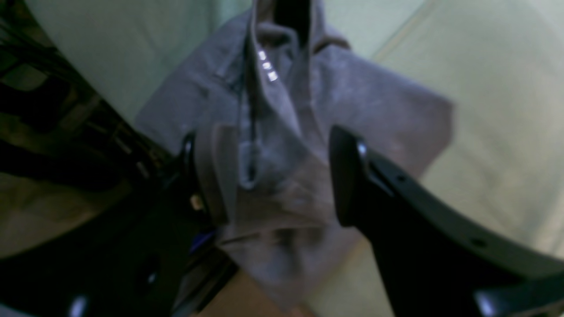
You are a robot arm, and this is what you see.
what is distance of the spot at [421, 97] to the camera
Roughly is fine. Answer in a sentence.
It's 6 in away.
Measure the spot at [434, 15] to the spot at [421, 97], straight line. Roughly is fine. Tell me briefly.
Around 6 in.
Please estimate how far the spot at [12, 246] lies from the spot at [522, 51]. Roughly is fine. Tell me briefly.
Around 63 in, point to point.
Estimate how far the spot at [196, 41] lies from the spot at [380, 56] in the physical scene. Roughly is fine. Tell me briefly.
Best guess: 7 in.
